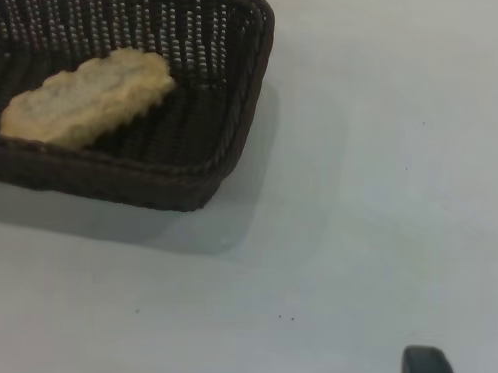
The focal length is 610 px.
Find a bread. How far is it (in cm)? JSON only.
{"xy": [84, 94], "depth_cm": 49.9}
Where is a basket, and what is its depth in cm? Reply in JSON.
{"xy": [230, 115], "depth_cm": 43.8}
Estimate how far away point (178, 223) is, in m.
0.502
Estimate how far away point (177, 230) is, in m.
0.498
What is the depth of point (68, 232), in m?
0.494
